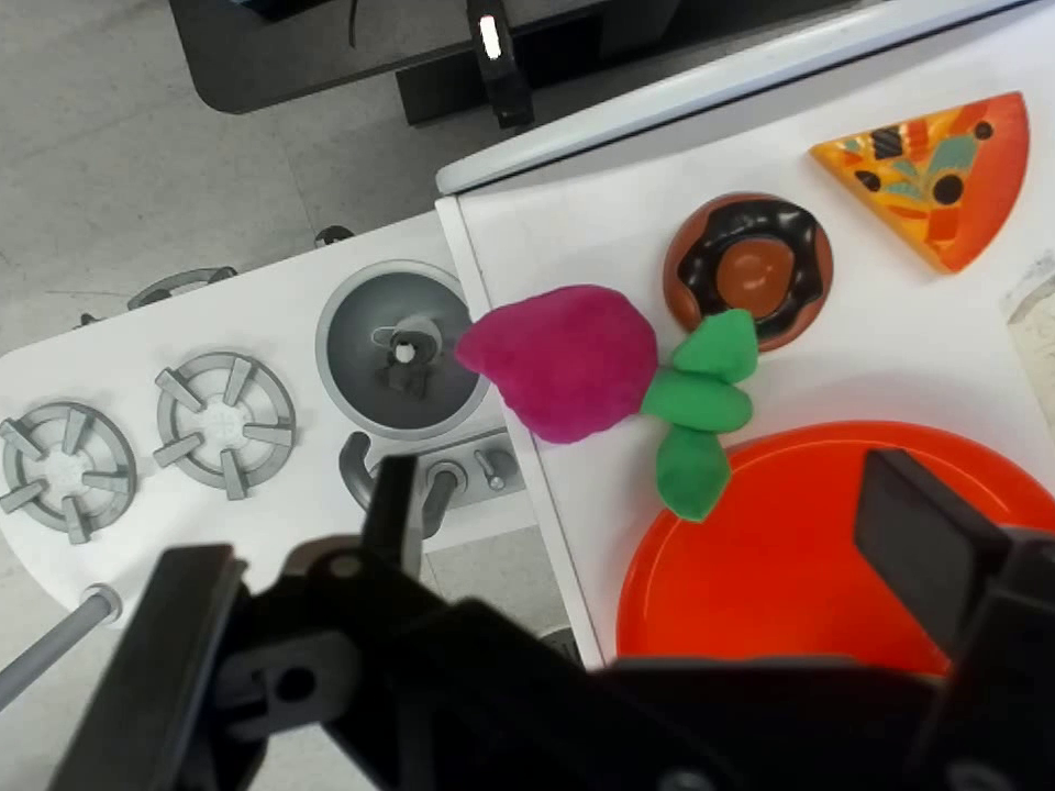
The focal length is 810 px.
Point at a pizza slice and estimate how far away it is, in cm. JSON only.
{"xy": [930, 168], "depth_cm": 28.4}
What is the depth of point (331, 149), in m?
1.143
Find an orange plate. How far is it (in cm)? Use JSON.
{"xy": [754, 586], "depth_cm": 33.6}
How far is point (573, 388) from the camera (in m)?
0.286
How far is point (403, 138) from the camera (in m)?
1.132
